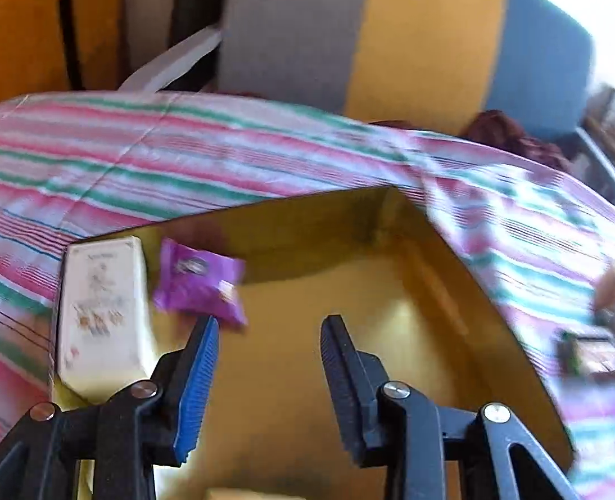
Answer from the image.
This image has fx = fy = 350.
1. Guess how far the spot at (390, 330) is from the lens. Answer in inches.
The spot at (390, 330) sits about 10.0 inches away.
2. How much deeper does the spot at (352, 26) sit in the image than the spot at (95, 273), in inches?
22.2 inches more distance.
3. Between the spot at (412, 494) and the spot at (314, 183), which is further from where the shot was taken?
The spot at (314, 183) is farther.
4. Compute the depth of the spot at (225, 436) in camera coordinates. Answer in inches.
I'd say 7.4 inches.
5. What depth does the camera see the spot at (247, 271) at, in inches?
It's roughly 10.7 inches from the lens.
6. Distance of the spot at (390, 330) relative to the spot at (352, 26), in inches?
About 31.8 inches, straight-line.
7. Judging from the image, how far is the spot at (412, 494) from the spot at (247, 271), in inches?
9.2 inches or so.
